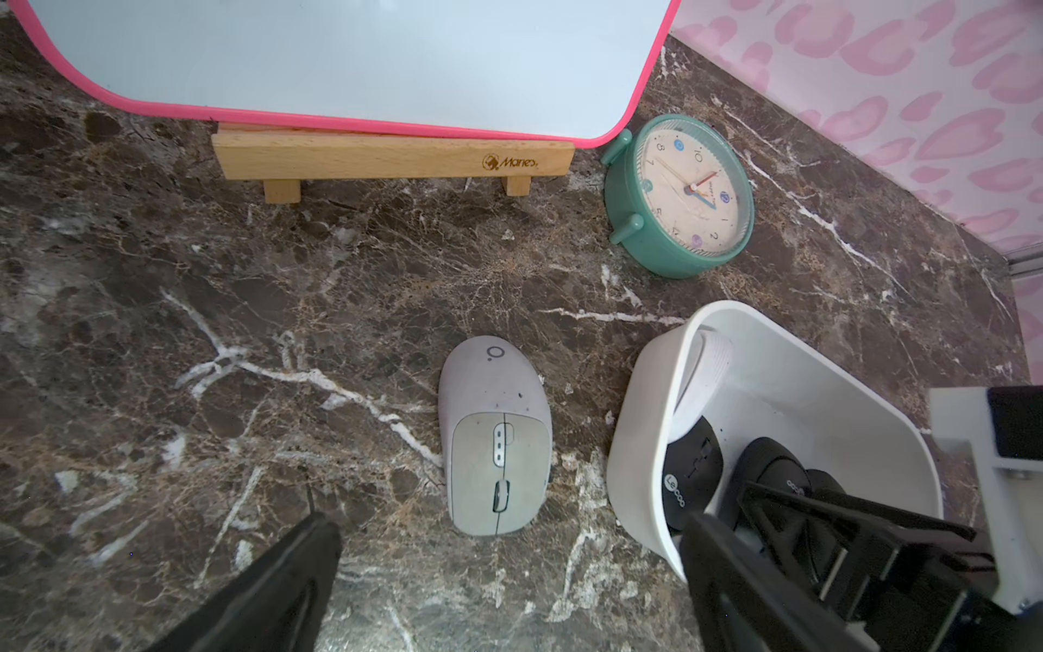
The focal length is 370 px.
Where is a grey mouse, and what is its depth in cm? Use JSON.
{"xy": [494, 411], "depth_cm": 20.0}
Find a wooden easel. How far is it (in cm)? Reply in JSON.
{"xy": [273, 155], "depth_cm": 17.5}
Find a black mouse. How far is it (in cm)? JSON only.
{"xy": [693, 465], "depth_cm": 24.1}
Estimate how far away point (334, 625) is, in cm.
18.7
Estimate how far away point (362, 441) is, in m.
0.209
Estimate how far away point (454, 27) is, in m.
0.172
